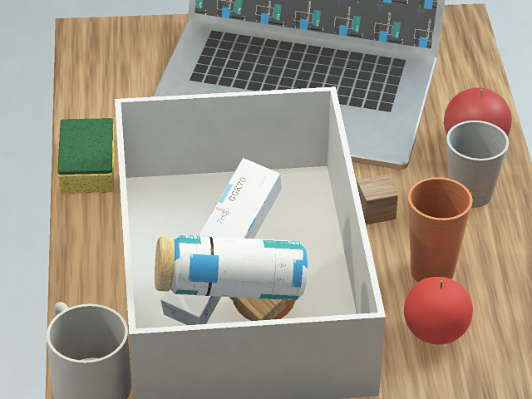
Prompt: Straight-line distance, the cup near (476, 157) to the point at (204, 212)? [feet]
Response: Around 1.1 ft.

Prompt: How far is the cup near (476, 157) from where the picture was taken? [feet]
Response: Maybe 6.7 ft.

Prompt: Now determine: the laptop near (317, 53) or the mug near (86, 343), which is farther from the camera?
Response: Looks like the laptop.

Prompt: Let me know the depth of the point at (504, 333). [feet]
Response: Approximately 6.2 ft.

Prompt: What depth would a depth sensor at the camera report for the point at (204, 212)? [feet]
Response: Close to 6.6 ft.

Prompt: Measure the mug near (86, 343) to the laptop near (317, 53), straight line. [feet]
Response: approx 2.0 ft

